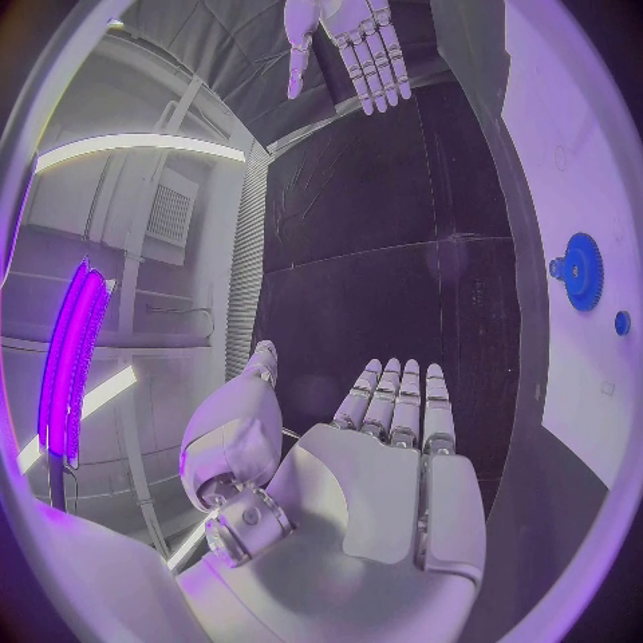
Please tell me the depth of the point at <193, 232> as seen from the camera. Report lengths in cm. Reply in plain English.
The point at <193, 232> is at a depth of 159.8 cm.
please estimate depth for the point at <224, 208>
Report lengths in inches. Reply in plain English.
Looking through the camera, the point at <224, 208> is about 62.8 in away.
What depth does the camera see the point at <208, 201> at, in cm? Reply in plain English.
In camera coordinates, the point at <208, 201> has a depth of 171.2 cm.
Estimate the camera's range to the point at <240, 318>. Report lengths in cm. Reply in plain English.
The distance from the camera to the point at <240, 318> is 126.9 cm.
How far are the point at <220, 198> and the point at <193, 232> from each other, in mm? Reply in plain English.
The point at <220, 198> and the point at <193, 232> sit about 421 mm from each other.
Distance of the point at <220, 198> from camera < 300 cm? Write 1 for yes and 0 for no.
1
